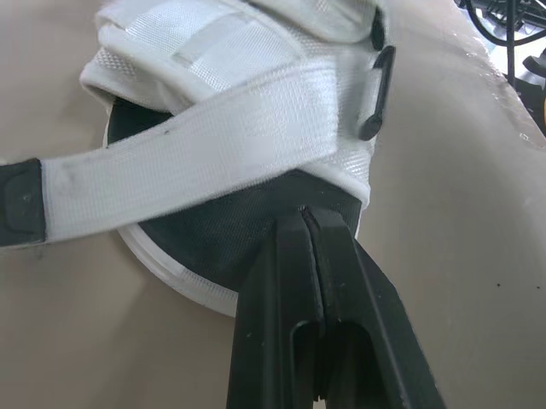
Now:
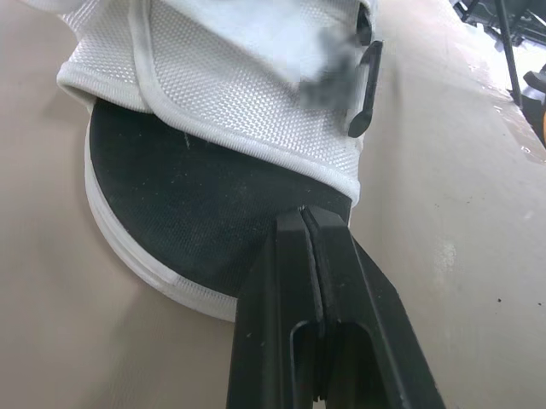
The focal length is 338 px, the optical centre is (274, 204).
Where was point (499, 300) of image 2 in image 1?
[499, 285]
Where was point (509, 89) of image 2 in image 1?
[505, 74]
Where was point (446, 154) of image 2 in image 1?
[445, 143]
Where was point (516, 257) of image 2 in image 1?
[515, 244]
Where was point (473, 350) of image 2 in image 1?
[474, 336]
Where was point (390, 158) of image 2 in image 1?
[389, 149]
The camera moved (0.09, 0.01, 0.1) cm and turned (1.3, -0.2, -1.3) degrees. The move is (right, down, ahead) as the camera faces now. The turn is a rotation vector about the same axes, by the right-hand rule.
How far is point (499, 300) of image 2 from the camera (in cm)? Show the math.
Match in image 1: (499, 285)
Lens distortion: small
Without the rotation = (499, 285) rotated by (-1.3, 0.2, 1.3) degrees = (500, 299)
Shift in x = 500 - 499 = 1 px, too small to triangulate
Depth ~ 13.2 cm
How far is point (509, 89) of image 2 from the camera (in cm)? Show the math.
Match in image 1: (505, 74)
Lens distortion: small
Without the rotation = (505, 74) rotated by (-1.3, 0.2, 1.3) degrees = (508, 88)
Shift in x = 508 - 509 = -1 px, too small to triangulate
Depth ~ 31.6 cm
